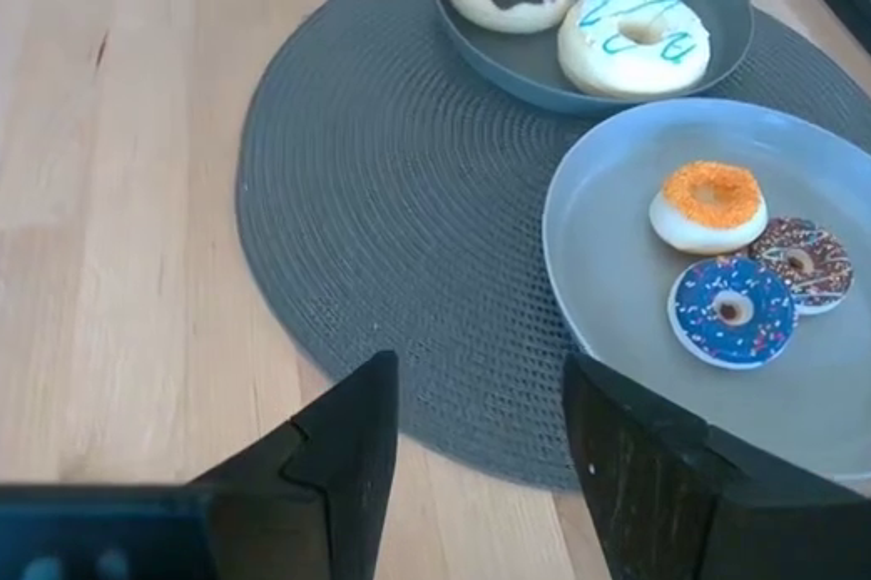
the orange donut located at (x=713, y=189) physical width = 4.1 centimeters.
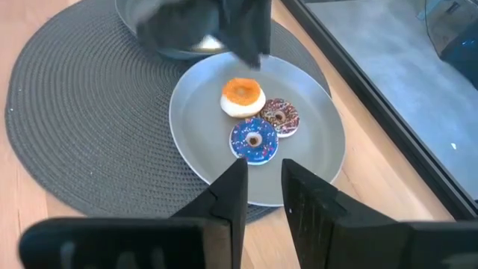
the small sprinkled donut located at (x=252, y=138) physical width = 4.7 centimeters.
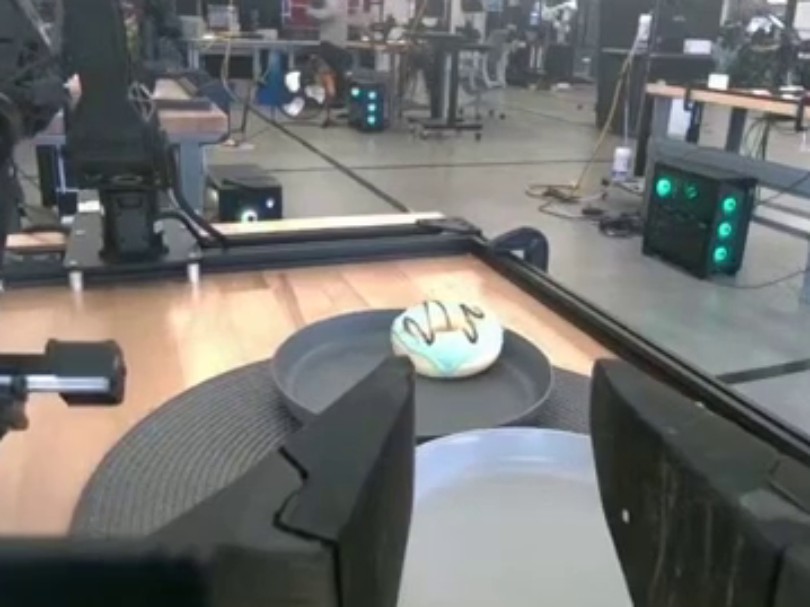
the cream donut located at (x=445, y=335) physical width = 8.0 centimeters.
